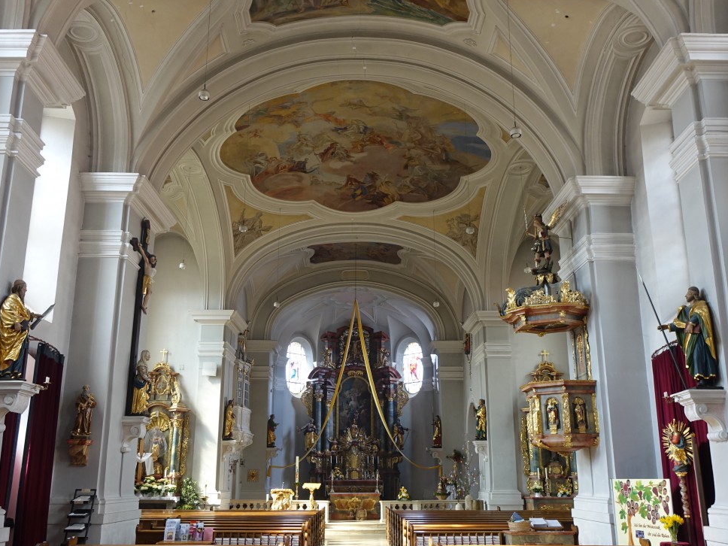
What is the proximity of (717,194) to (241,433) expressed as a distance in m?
13.1

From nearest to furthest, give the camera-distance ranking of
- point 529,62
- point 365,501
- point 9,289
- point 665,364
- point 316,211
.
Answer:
point 9,289 < point 665,364 < point 529,62 < point 316,211 < point 365,501

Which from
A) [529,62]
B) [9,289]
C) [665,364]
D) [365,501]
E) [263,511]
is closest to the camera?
[9,289]

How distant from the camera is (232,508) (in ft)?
49.4

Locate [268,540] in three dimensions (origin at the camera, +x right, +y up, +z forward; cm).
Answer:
(-118, -333, 868)

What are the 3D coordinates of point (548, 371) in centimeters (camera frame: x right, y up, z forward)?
(383, -205, 1462)

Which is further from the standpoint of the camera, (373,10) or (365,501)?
(365,501)

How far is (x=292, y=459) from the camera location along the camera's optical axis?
25877 millimetres

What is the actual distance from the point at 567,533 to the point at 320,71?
711 cm

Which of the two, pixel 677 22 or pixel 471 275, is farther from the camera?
pixel 471 275

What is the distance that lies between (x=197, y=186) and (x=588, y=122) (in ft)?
25.5

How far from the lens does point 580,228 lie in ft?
30.4

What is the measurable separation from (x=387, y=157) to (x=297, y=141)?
71.8 inches

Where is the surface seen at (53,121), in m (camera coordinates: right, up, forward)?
(-3.76, 1.83, 8.60)

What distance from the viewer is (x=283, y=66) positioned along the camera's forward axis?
33.3ft

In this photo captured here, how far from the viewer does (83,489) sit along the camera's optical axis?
25.4 ft

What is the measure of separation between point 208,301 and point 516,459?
290 inches

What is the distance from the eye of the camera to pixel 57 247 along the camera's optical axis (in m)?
8.03

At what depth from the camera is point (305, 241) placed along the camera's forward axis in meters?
16.9

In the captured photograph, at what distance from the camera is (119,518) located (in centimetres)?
818

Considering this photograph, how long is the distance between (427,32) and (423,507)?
12.1 m

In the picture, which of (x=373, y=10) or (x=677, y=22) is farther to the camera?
(x=373, y=10)

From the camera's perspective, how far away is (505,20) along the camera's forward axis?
8971mm
